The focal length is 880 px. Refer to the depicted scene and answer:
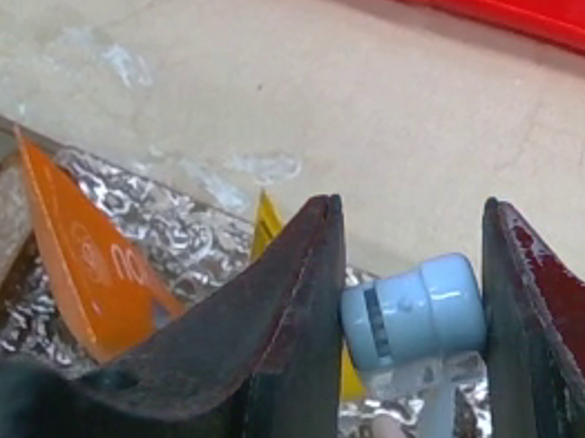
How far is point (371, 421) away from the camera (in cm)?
26.5

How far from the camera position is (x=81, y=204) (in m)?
0.206

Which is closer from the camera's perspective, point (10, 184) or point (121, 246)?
point (121, 246)

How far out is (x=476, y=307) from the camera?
0.133 metres

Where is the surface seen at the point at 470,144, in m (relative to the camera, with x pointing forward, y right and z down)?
(0.388, 0.080, -0.033)

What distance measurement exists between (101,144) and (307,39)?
0.100 m

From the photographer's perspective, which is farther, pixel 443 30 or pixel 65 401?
pixel 443 30

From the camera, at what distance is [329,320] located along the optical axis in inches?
4.52

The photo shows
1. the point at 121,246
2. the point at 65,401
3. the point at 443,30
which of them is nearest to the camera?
the point at 65,401

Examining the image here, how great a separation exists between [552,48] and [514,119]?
4.3 centimetres

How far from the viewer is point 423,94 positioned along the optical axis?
39.3cm

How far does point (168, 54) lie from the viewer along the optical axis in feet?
1.283

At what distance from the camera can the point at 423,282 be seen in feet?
0.448

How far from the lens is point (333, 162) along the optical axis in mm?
383

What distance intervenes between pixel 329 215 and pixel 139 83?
267mm

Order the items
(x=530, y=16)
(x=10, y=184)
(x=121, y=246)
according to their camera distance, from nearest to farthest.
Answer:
1. (x=121, y=246)
2. (x=10, y=184)
3. (x=530, y=16)

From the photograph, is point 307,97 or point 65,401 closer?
point 65,401

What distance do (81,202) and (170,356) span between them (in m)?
0.127

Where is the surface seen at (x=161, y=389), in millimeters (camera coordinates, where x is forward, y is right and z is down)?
(76, -10, 14)

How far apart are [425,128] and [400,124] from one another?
1.1 cm

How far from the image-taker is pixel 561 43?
40.3cm

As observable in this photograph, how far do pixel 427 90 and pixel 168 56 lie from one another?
0.379 ft

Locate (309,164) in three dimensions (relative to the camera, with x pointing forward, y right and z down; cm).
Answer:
(38.2, 0.8, -2.4)
